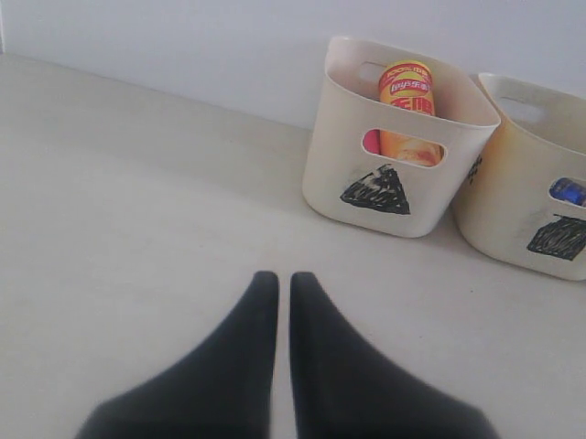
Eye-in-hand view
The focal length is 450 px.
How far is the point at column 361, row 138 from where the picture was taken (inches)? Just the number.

16.3

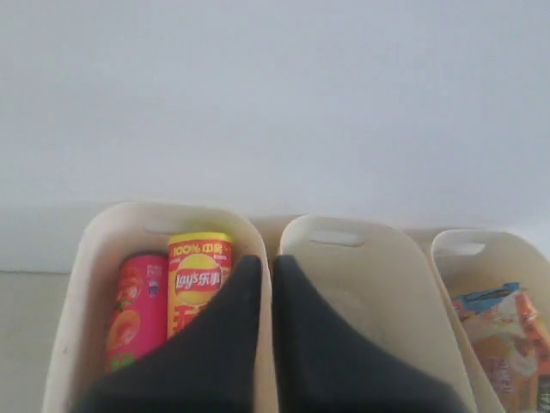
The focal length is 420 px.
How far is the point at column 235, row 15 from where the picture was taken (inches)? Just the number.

10.5

